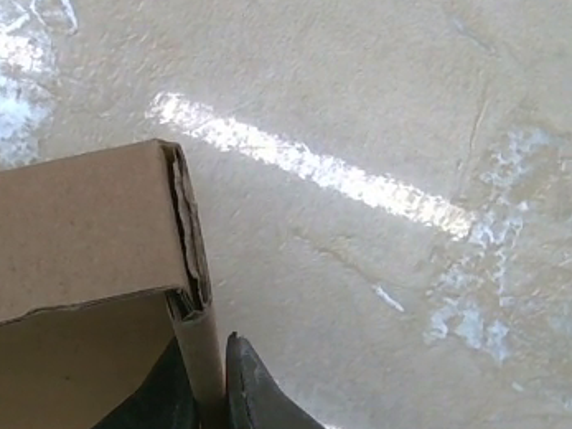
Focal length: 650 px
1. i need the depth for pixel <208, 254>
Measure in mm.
Relative to the camera, pixel <208, 254> sits at a depth of 199 millimeters.
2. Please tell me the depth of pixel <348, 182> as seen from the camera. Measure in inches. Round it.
Measured from the camera, pixel <348, 182> is 8 inches away.
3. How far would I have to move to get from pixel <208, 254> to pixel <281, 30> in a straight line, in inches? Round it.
The direct distance between pixel <208, 254> and pixel <281, 30> works out to 3 inches.
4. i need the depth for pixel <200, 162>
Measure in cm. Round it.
From where the picture was taken, pixel <200, 162> is about 20 centimeters away.
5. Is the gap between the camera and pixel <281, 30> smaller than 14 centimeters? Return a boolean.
False
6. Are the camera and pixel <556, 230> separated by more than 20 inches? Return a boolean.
False
